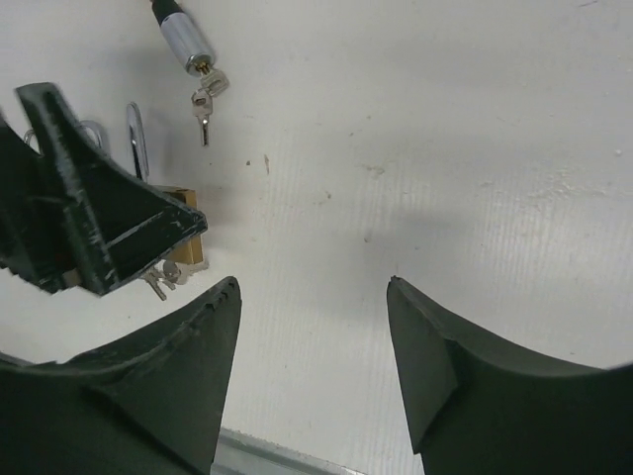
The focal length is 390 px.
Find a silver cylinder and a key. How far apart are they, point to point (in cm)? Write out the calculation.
Silver cylinder: at (190, 47), depth ≈ 29.1 cm
Key: at (201, 99), depth ≈ 31.2 cm
Difference across the image ≈ 3.3 cm
Depth difference = 31.2 - 29.1 = 2.1 cm
Distance = √(difference across the image² + depth difference²) = √(3.3² + 2.1²) = 3.9 cm
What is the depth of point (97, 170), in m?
0.191
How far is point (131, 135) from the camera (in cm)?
33.7
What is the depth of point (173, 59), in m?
0.320
